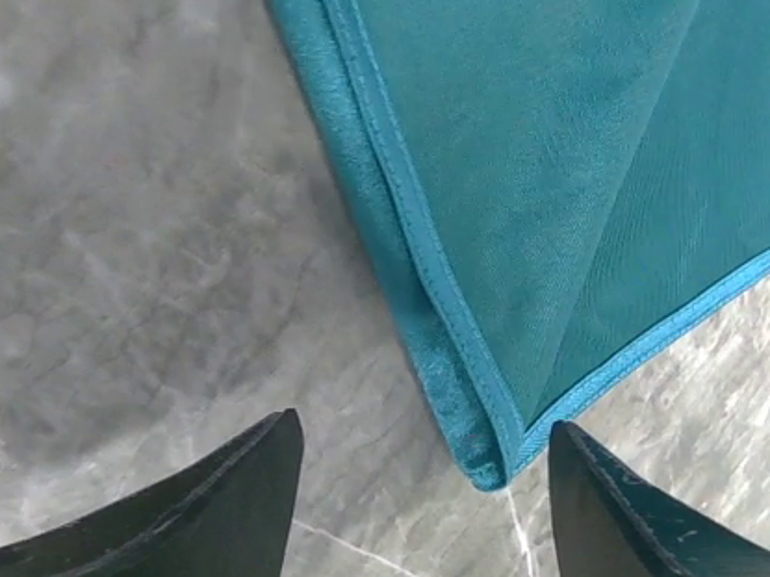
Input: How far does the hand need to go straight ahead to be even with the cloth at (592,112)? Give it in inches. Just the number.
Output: 3.0
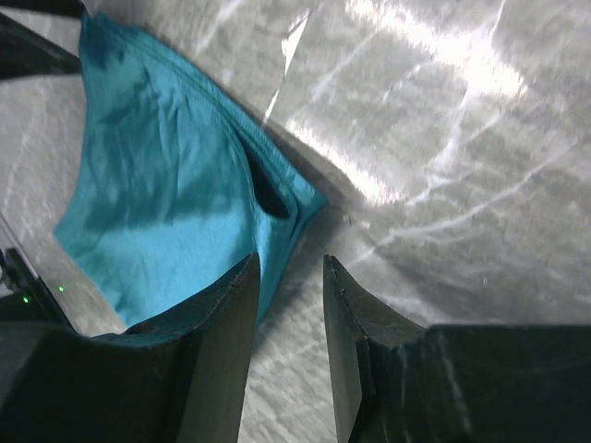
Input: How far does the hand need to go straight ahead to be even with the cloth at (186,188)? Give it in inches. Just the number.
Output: 3.5
